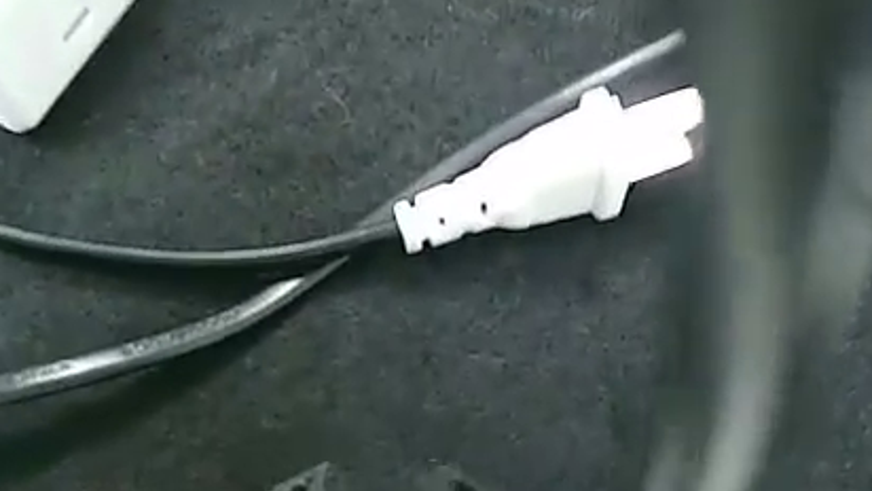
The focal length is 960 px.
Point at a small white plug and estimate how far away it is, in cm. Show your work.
Pixel: (576, 166)
Endpoints: (529, 131), (577, 214)
Apparent span = √((577 - 529)² + (214 - 131)²) = 96 px
Actual span ≈ 1.6 cm
Distance = focal length × actual span / apparent span = 960 × 1.6 / 96 = 16.0 cm
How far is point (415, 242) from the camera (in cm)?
15.7
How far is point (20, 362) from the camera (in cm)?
15.2
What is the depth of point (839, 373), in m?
0.167
